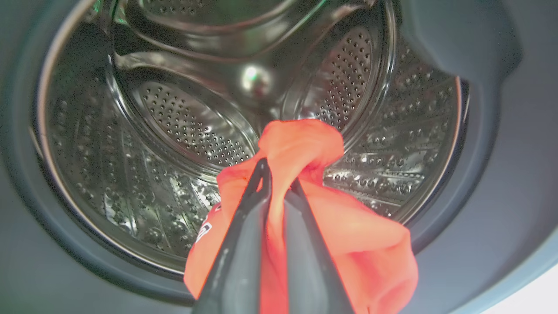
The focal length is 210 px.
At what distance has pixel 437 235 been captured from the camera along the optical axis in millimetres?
180

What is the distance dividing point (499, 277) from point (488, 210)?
43 mm

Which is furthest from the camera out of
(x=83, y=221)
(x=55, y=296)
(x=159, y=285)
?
(x=159, y=285)

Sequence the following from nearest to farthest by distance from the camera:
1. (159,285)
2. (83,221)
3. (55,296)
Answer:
(55,296) → (83,221) → (159,285)

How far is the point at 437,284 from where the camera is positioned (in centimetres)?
17.0

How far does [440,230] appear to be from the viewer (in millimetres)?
177

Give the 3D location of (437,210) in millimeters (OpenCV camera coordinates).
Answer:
(143, 53, 187)

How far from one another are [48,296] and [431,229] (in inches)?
11.37

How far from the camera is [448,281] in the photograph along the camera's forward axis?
16.2 cm

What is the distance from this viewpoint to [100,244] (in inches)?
7.00

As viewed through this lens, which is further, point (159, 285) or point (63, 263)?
point (159, 285)

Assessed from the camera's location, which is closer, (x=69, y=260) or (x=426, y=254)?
(x=69, y=260)

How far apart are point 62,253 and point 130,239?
8.3 centimetres

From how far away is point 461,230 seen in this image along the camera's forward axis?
15.8cm

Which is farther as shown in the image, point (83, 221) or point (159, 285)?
point (159, 285)

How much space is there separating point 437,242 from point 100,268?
28.9 centimetres

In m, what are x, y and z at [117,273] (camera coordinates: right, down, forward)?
(-0.144, 0.110, 0.186)

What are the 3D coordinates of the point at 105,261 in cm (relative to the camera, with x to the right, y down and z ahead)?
(-14.9, 9.6, 17.9)

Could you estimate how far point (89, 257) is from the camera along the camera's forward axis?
0.543 ft

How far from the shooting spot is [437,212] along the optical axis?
186mm

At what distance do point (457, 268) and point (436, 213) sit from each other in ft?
0.151

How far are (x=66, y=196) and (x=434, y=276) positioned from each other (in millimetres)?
301

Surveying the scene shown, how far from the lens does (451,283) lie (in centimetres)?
15.9
